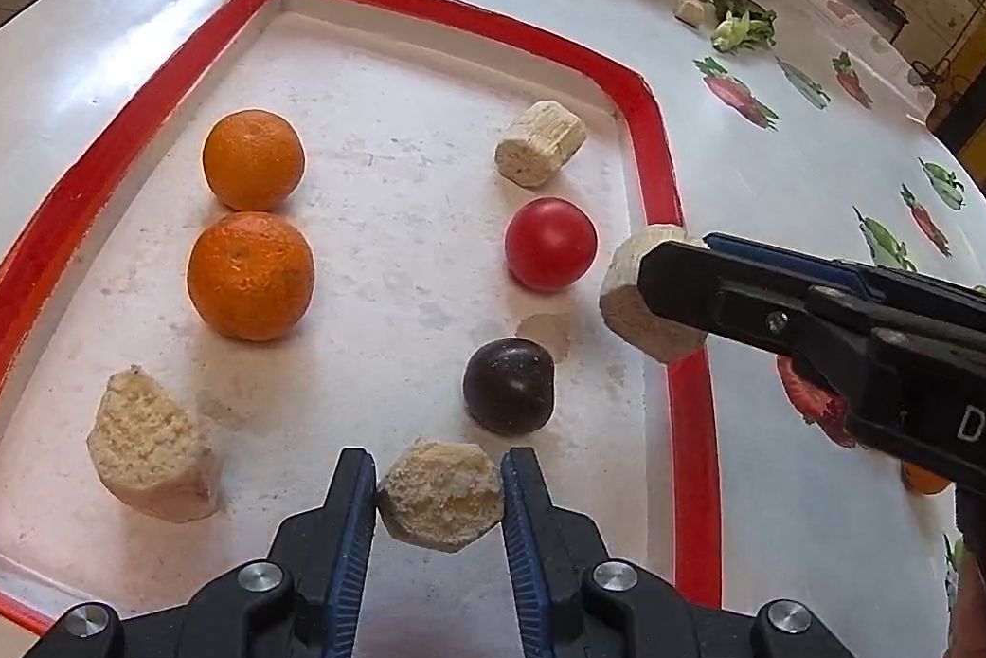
**Taking the red tomato seen at (x=550, y=238) as the fixed target, in which direction, right or left, must the orange seen at (x=251, y=272) travel within the frame?**
right

**Is the red tomato seen at (x=550, y=238) narrower than 20 millimeters or not? (Y/N)**
N

